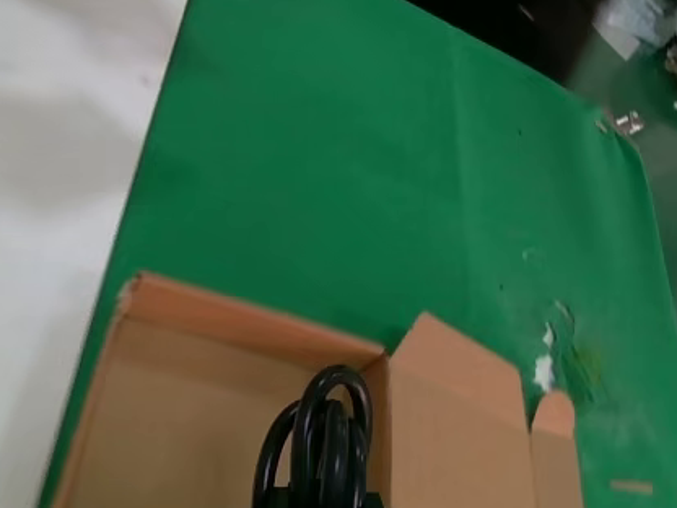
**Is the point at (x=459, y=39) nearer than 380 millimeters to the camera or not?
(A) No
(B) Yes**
(A)

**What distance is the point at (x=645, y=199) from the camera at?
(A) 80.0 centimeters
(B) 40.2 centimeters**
(A)

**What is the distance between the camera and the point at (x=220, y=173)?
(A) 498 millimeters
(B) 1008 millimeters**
(A)

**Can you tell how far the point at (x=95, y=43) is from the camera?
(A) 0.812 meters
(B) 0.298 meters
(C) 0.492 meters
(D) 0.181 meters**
(C)

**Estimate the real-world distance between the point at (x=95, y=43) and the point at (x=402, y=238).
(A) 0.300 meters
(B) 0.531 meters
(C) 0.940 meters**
(A)

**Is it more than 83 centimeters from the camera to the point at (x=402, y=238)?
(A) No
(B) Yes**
(A)

